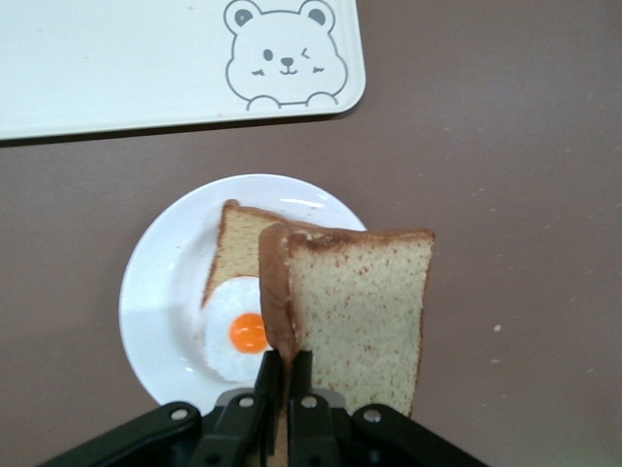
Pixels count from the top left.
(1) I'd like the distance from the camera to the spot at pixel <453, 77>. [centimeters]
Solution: 40.1 centimeters.
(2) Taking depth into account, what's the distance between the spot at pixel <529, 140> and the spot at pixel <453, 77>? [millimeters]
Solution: 116 millimeters.
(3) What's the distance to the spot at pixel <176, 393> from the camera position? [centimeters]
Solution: 30.9 centimeters.
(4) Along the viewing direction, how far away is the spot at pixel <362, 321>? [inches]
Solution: 7.3 inches.
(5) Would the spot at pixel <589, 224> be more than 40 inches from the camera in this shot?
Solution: No.
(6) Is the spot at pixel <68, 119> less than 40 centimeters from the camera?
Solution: Yes.
